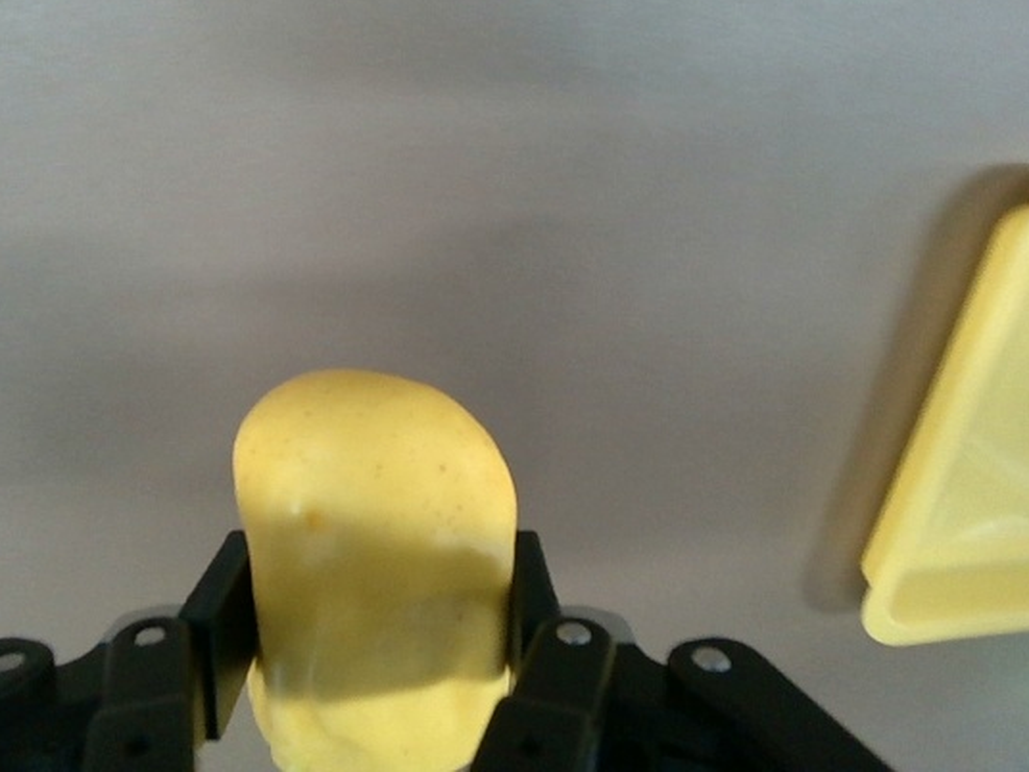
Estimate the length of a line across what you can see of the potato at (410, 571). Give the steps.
Actual span ≈ 4.5 cm
Endpoints: (252, 571), (511, 571)
Span in the image = 511 - 252 = 259 px
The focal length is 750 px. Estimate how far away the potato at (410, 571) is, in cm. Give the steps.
Distance = focal length · actual span / span in the image = 750 · 4.5 / 259 = 13.0 cm
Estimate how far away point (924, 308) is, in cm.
33.3
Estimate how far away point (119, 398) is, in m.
0.270
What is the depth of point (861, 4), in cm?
26.9
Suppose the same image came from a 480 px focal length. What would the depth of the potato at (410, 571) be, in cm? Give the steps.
Distance = focal length · actual span / span in the image = 480 · 4.5 / 259 = 8.3 cm
